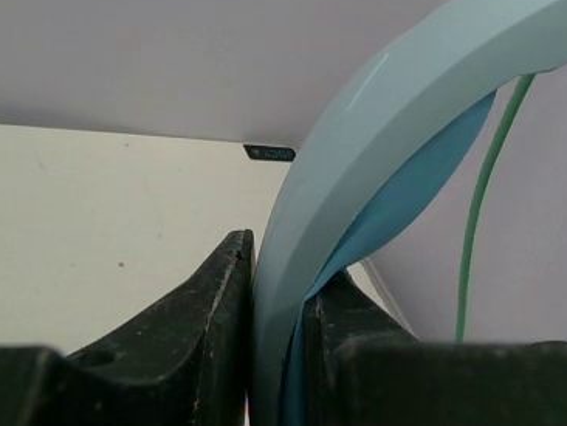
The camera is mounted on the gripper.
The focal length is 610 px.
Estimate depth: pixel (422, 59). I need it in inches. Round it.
4 in.
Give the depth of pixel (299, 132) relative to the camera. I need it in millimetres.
1046 mm.
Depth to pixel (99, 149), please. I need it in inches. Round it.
32 in.
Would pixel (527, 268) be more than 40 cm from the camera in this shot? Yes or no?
Yes.
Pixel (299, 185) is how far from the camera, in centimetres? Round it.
10 cm.
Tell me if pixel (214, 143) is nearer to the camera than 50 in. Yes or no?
Yes.
